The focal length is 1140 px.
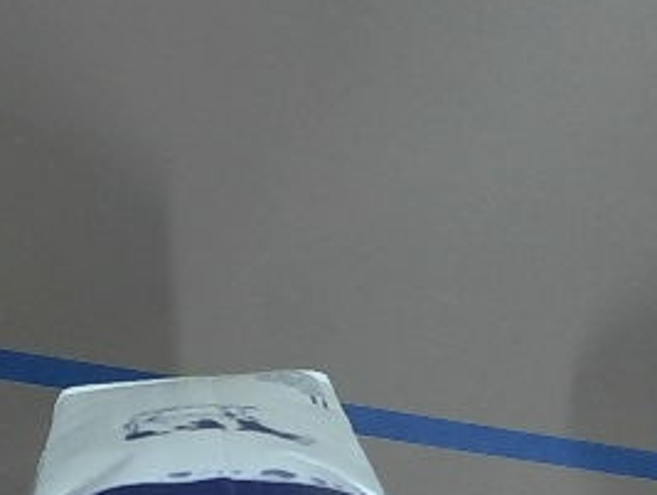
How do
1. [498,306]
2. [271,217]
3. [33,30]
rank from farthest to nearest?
[498,306] > [271,217] > [33,30]

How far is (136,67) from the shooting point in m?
0.372

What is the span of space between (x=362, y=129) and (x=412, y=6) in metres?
0.045

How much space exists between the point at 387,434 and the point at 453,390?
2.9 cm

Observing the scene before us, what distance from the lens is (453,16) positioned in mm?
404

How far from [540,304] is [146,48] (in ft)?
0.542

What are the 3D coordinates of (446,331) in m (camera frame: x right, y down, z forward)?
(0.041, 0.029, 0.409)

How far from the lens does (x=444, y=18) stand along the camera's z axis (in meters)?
0.403

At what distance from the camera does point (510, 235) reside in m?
0.414

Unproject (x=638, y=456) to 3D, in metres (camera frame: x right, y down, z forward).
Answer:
(0.111, 0.076, 0.432)

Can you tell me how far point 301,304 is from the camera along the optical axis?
39.3 centimetres

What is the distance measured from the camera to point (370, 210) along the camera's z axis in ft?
1.306

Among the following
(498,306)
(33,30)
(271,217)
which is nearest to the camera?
(33,30)

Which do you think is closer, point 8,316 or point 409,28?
point 8,316

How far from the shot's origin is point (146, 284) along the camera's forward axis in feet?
1.236

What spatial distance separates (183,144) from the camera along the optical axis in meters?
0.378

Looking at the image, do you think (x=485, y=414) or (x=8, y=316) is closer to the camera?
(x=8, y=316)

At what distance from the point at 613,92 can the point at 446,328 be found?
10.3 centimetres

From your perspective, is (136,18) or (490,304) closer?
(136,18)

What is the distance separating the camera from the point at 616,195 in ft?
1.394

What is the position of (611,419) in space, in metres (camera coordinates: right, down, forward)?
(0.101, 0.062, 0.429)

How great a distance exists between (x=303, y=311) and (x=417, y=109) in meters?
0.080

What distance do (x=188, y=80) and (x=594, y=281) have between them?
0.162 metres
